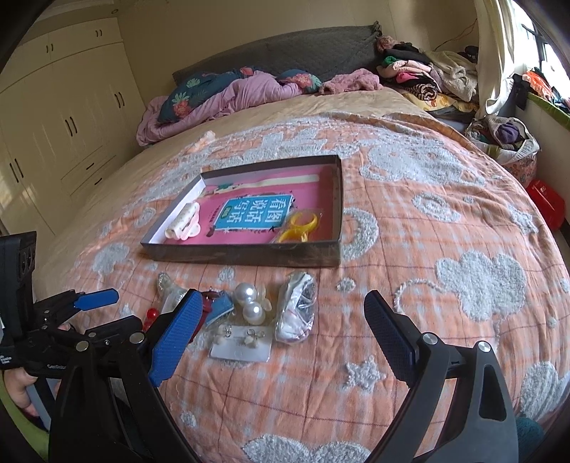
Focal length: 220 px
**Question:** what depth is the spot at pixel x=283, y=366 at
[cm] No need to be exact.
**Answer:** 18

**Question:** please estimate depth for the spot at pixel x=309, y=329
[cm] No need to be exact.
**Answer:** 19

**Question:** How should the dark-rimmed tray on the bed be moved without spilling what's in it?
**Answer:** Lift it slowly by its rim and keep it level.

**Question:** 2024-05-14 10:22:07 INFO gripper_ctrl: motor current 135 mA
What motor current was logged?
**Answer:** 135 mA

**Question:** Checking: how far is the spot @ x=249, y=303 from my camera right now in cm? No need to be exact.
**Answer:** 21

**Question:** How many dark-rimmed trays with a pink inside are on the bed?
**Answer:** There is one.

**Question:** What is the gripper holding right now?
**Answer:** Nothing, its jaws are open

